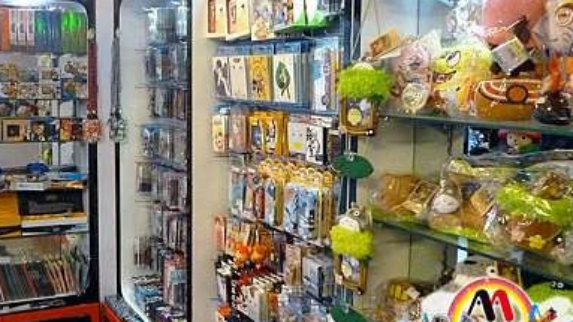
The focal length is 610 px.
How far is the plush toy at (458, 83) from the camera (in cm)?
125.0
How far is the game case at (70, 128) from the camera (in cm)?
289.8
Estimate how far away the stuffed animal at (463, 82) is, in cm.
125.0
